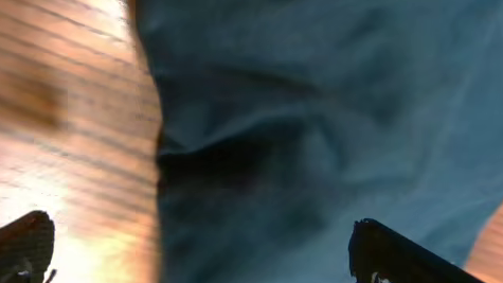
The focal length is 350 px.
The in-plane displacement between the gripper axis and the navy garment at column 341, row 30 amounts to 4.6 cm right and 4.5 cm up.
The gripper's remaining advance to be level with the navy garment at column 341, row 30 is 4.4 cm.
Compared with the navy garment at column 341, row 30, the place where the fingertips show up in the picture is lower.
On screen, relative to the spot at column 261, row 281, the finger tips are higher.
